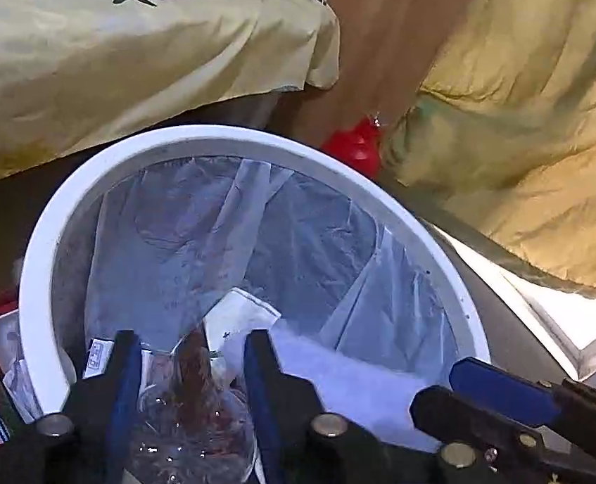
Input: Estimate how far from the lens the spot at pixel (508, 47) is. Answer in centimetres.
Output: Looks like 81.5 cm.
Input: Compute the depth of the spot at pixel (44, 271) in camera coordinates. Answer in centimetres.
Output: Maybe 14.1 cm.
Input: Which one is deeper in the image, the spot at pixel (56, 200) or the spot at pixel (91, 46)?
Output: Looks like the spot at pixel (91, 46).
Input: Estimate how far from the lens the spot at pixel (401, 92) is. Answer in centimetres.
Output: 92.8 cm, roughly.
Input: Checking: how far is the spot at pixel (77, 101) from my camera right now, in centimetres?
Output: Estimated at 48.8 cm.
